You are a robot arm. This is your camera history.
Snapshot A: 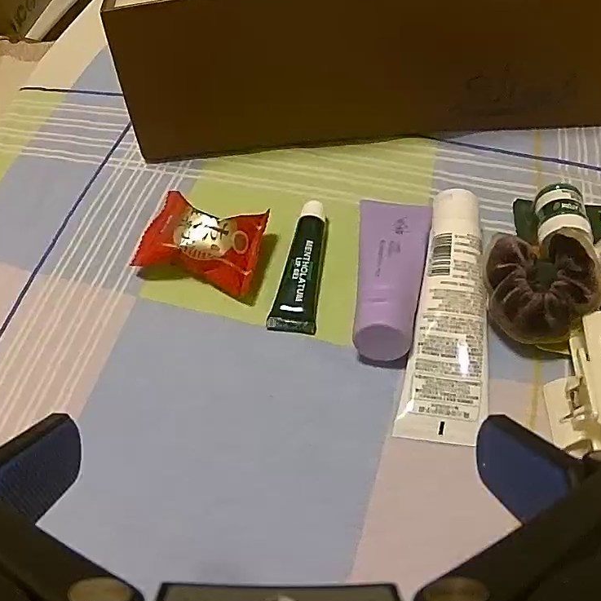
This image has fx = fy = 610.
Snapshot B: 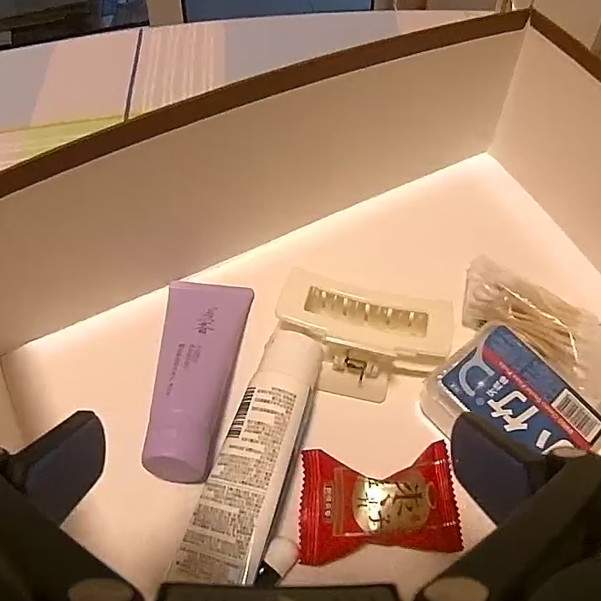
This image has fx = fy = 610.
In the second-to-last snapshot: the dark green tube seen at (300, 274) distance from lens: 32.7 cm
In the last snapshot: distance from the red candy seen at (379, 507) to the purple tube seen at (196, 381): 10.2 cm
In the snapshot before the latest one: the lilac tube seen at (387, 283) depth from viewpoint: 29.8 cm
